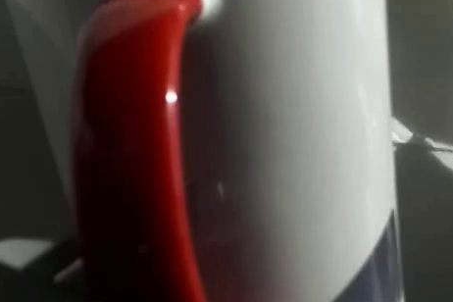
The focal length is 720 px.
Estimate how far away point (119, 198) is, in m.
0.097
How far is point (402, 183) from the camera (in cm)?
26.1
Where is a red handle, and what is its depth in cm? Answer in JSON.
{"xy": [142, 276], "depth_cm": 9.7}
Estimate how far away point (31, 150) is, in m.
0.200
